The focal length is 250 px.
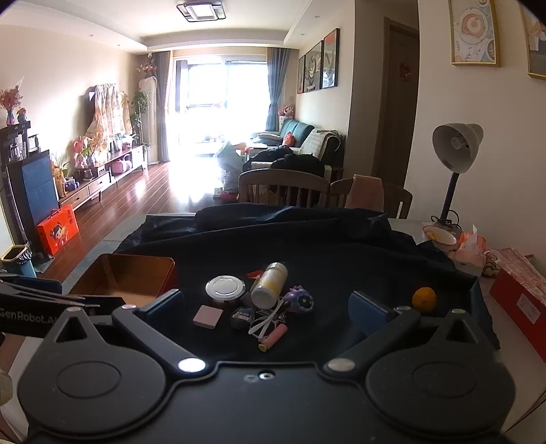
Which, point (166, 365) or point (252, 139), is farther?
point (252, 139)

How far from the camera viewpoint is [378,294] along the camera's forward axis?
0.480 metres

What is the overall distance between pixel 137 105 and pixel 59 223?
295.5cm

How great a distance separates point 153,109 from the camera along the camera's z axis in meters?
3.988

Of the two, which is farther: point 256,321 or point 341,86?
point 341,86

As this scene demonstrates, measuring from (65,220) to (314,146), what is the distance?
2557 millimetres

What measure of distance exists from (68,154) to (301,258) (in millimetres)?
3241

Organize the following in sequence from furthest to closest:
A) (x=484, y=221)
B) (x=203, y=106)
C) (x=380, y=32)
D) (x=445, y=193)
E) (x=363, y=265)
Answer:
(x=203, y=106) > (x=380, y=32) > (x=445, y=193) > (x=484, y=221) > (x=363, y=265)

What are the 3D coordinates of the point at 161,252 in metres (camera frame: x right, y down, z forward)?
(-0.250, 0.043, 0.561)

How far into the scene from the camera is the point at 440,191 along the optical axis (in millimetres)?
987

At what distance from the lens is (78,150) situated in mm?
2473

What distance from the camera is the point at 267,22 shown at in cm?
299.6

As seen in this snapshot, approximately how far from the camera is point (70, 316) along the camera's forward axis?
0.214 ft

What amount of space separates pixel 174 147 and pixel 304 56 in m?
2.947

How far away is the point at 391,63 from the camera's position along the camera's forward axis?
1793 millimetres

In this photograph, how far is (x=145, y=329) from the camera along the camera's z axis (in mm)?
70

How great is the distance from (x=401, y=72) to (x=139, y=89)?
4290mm

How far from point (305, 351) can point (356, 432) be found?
35.9 centimetres

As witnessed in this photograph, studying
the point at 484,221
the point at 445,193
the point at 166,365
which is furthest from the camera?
the point at 445,193

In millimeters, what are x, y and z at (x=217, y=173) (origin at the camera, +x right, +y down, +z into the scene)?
(-672, -819, 3325)

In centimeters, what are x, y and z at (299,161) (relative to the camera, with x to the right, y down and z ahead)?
(26.1, -60.3, 205.3)

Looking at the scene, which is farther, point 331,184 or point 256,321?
point 331,184

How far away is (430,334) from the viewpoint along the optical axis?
0.233ft
